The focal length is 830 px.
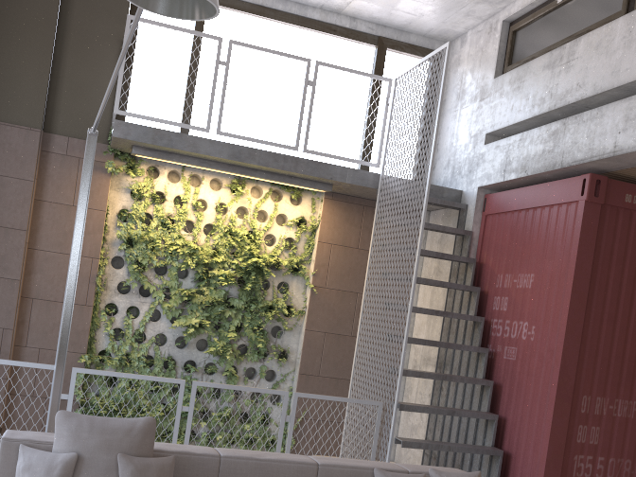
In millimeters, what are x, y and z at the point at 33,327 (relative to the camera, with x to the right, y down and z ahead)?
(-2920, 928, 8628)

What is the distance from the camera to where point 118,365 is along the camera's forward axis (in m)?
8.87

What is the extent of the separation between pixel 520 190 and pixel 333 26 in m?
3.18

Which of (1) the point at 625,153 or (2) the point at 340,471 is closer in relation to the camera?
(2) the point at 340,471

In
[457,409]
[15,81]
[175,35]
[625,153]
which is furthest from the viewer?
[175,35]

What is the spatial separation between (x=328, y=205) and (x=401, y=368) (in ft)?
9.15

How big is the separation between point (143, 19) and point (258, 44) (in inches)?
66.0

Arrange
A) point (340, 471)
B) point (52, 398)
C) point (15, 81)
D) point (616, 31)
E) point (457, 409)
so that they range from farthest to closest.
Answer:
point (15, 81), point (457, 409), point (616, 31), point (52, 398), point (340, 471)

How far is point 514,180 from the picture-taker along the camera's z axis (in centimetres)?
800

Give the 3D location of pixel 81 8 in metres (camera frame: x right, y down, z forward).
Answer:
(-2.41, -2.32, 8.93)

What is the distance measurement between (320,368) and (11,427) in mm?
3312

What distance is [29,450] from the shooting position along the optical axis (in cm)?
458

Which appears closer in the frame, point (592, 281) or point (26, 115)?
point (592, 281)

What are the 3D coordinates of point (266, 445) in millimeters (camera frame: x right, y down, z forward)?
(-590, 2349, 9283)

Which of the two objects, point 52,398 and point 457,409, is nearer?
point 52,398

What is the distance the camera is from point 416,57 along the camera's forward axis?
10.1 metres

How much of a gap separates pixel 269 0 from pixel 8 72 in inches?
114

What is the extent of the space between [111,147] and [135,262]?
4.08 ft

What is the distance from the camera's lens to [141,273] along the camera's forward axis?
9068 mm

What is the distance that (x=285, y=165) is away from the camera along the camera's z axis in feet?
27.9

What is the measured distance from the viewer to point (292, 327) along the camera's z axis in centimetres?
948

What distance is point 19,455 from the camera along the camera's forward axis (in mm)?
4593

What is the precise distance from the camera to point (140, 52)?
9.21m
